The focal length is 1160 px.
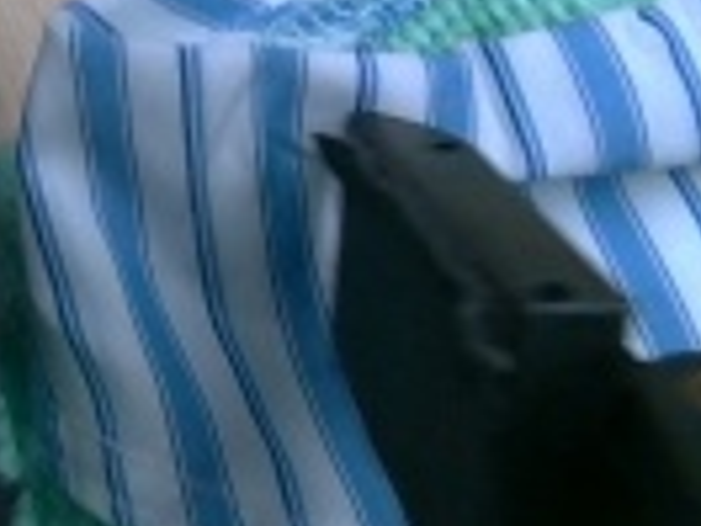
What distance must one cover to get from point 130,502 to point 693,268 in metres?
0.05

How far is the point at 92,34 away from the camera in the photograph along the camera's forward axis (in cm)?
8.8

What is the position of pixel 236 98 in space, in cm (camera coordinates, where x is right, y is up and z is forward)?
(-0.9, 1.2, 8.8)

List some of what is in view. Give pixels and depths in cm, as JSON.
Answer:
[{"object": "blue-striped white cloth", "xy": [645, 263], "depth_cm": 10.7}]

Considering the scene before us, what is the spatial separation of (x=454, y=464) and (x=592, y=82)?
0.05m

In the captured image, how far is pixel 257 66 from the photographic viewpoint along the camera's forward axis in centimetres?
8.8

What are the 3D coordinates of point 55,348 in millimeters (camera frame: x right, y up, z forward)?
(-23, -7, 90)

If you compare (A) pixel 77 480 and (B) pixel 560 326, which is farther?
(A) pixel 77 480

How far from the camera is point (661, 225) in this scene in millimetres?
110

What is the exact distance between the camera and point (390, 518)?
0.312 ft

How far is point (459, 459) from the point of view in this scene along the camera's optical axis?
0.248 ft

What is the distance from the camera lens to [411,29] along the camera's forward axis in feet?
0.37

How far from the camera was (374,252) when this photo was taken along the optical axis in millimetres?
84

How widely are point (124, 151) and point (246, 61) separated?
12 millimetres

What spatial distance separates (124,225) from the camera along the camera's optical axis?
90 millimetres
